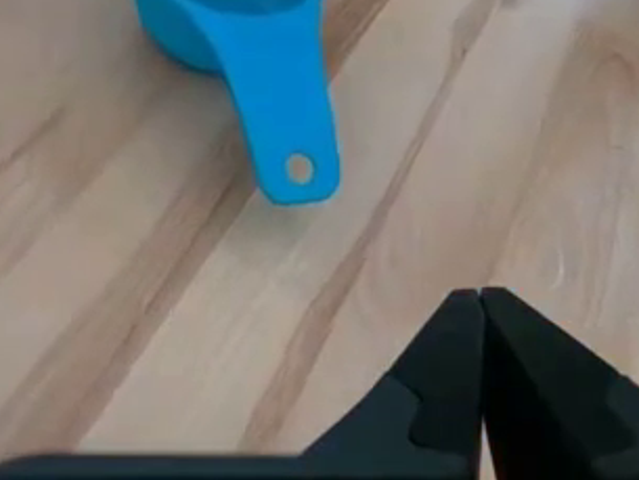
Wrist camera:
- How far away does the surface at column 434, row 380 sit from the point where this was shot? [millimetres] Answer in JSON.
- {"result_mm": 72}
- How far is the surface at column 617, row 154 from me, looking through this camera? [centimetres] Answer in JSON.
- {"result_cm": 30.3}
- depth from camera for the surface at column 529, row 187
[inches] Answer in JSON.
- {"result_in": 11.0}
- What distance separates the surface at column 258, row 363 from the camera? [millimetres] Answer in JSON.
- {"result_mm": 213}
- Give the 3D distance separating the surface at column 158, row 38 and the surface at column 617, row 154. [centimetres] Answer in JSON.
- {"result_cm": 20.8}
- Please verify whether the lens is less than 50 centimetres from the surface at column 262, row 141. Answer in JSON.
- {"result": true}
